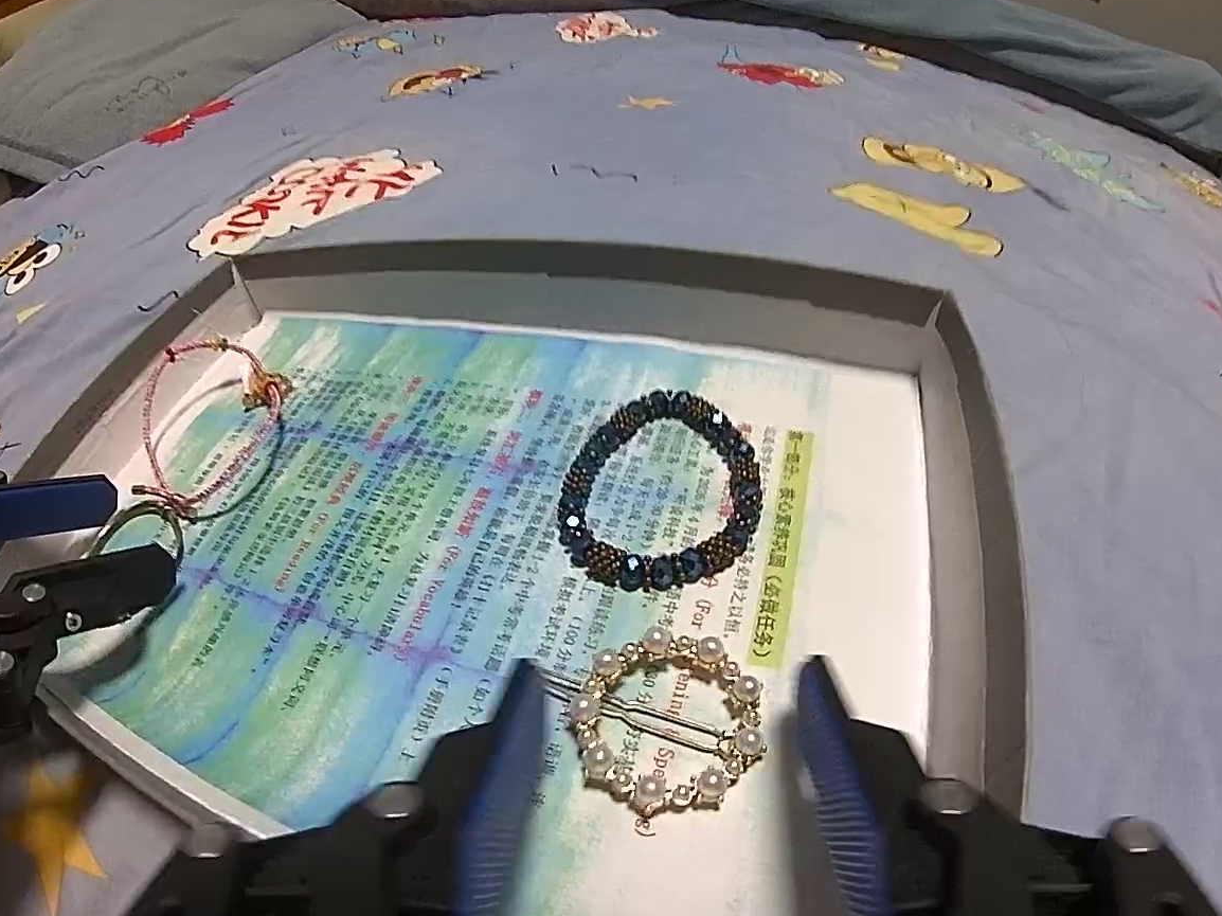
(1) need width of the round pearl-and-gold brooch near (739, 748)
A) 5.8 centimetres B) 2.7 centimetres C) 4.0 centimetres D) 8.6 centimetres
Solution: C
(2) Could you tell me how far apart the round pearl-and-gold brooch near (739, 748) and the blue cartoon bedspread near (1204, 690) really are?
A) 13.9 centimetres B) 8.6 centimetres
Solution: A
